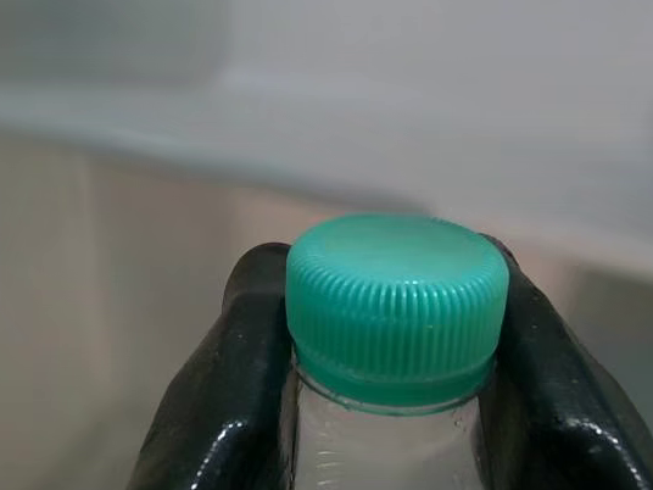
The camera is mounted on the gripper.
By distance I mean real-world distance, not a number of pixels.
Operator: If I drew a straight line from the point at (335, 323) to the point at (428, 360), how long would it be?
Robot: 12 mm
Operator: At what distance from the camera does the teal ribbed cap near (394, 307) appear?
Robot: 58 mm
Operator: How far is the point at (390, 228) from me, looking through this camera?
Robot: 74 mm
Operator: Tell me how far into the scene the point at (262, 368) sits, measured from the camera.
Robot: 60 mm
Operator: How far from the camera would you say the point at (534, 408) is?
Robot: 56 mm
